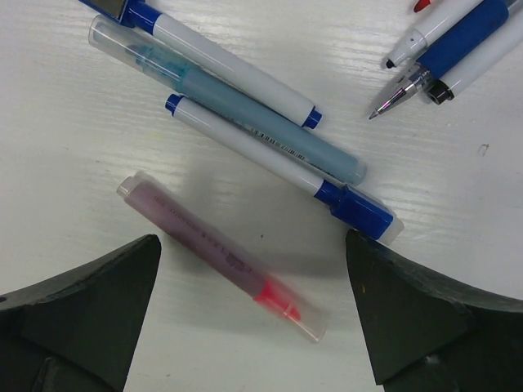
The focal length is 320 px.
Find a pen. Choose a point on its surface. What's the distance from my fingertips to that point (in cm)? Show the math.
Where the fingertips would meet: at (251, 239), depth ≈ 14.9 cm
Pen: at (351, 206), depth ≈ 13.4 cm
Forward = object depth − fingertip depth = 13.4 − 14.9 = -1.5 cm
Right of the fingertips ≈ 4.2 cm
Down from the fingertips ≈ -1.6 cm
Distance = √(forward² + right² + down²) = √((-1.5)² + 4.2² + (-1.6)²) = 4.7 cm
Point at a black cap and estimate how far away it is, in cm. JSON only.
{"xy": [440, 93], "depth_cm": 12.1}
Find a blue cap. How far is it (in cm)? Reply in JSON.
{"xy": [315, 118], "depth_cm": 12.7}
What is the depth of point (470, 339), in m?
0.060
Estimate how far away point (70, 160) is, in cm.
14.6
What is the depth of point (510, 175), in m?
0.135
